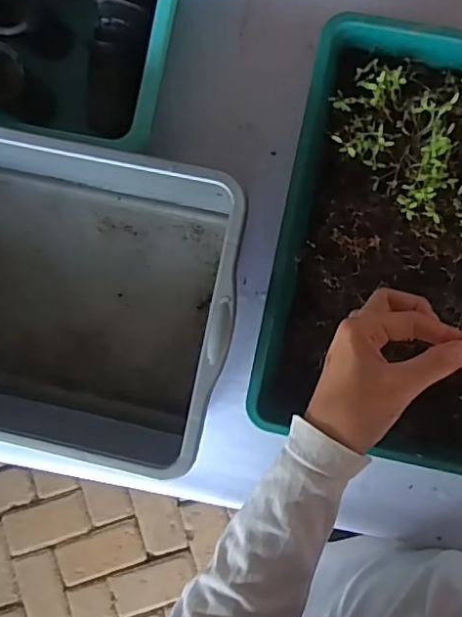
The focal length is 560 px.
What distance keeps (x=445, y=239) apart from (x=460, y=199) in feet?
0.113

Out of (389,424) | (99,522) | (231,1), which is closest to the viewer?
(389,424)

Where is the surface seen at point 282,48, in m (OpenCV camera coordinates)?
(0.054, -0.235, 0.513)

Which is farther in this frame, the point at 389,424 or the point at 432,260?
the point at 432,260

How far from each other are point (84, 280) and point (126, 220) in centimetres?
6.6

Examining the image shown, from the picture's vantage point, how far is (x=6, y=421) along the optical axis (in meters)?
0.584

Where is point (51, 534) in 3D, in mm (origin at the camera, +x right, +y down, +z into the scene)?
(-399, 536, 1419)

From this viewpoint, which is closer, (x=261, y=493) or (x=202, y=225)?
(x=261, y=493)

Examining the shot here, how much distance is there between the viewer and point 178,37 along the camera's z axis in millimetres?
501

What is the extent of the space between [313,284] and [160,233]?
0.148 m

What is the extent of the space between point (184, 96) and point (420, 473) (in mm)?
392

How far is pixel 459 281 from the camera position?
0.448 m

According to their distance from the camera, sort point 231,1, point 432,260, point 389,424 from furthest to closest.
point 231,1 → point 432,260 → point 389,424

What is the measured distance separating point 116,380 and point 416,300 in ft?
0.952

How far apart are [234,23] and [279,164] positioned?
4.95 inches

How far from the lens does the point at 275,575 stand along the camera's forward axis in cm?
32.4

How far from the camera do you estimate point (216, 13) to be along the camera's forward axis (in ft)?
1.659

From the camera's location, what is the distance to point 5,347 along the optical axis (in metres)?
0.550

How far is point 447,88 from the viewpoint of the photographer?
17.78 inches

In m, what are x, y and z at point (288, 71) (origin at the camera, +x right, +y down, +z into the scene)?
(0.059, -0.216, 0.517)

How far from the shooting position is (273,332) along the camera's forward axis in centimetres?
46.4

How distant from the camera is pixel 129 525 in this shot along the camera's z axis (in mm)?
1382

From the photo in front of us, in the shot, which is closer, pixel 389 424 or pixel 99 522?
pixel 389 424
